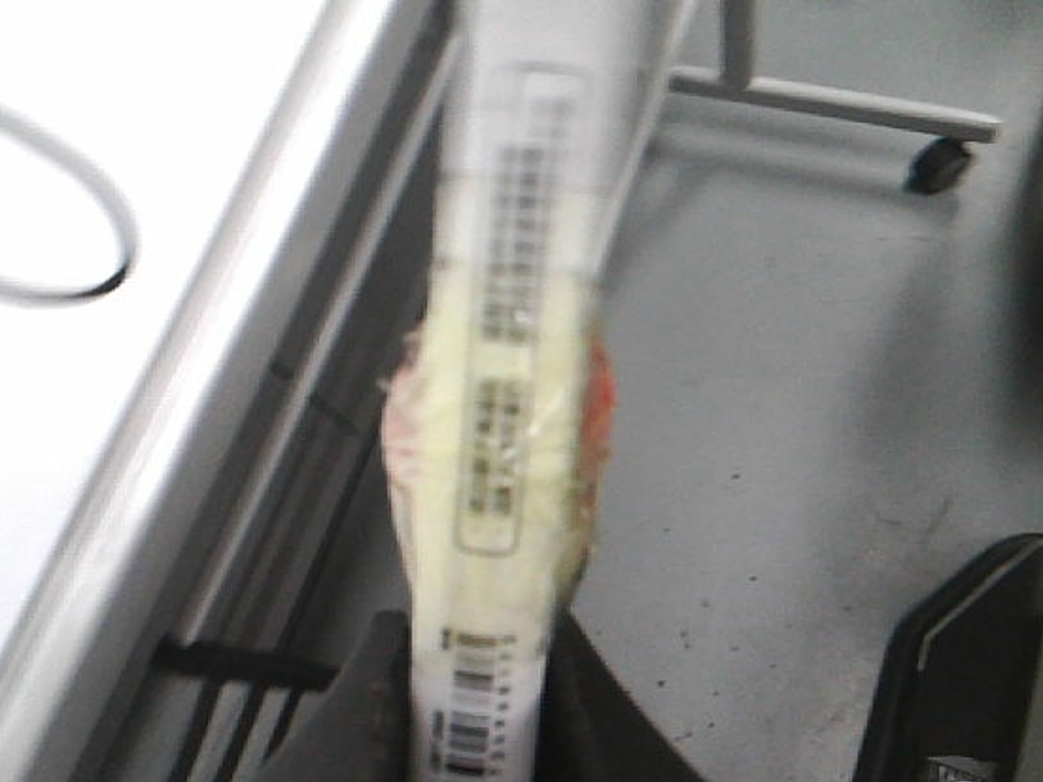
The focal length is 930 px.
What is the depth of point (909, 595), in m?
0.950
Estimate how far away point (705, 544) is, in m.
1.015
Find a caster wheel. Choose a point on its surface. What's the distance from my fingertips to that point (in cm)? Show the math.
Where the fingertips would meet: at (472, 680), depth ≈ 11.6 cm
Caster wheel: at (938, 169), depth ≈ 107.0 cm
Forward = object depth - fingertip depth = 107.0 - 11.6 = 95.4 cm
Right of the fingertips ≈ 52.7 cm
Down from the fingertips ≈ -31.4 cm
Straight-line distance = sqrt(forward^2 + right^2 + down^2) = sqrt(95.4^2 + 52.7^2 + (-31.4)^2) = 113.4 cm
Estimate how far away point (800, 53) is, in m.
1.185
